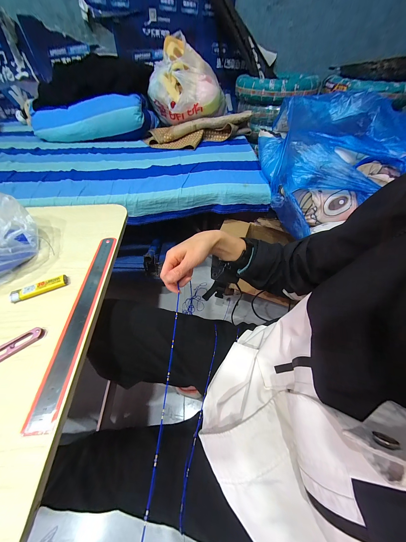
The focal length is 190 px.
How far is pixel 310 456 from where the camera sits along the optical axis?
19.1 centimetres

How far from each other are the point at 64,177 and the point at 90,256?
477 mm

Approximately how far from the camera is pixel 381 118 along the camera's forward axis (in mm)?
583

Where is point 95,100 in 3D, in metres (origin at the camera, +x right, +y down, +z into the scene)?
(-0.458, -0.728, 0.793)

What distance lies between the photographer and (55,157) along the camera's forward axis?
2.493ft

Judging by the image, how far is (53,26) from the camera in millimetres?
875

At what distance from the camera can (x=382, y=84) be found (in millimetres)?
803

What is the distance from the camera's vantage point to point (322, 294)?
0.738 feet

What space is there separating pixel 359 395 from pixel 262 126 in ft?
3.75

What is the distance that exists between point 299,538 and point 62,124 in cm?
140.1

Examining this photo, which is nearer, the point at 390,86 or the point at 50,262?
the point at 50,262

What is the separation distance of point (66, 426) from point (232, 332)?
2.012ft

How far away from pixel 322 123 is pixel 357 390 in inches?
32.61

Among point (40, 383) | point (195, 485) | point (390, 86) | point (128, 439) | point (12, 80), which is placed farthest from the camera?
point (12, 80)

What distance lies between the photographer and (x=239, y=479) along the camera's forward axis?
0.852 ft

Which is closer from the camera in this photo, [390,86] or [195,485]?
[195,485]

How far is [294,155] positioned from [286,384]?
2.021ft

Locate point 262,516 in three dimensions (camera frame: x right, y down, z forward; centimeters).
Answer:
(8.2, 33.8, 25.5)

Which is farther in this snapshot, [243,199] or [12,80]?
[12,80]

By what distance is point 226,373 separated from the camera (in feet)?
1.25

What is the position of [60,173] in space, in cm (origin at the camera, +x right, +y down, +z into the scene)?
(-51.5, -35.4, 67.1)

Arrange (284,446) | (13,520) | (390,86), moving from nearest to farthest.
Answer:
(13,520) → (284,446) → (390,86)

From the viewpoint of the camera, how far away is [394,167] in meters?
0.49
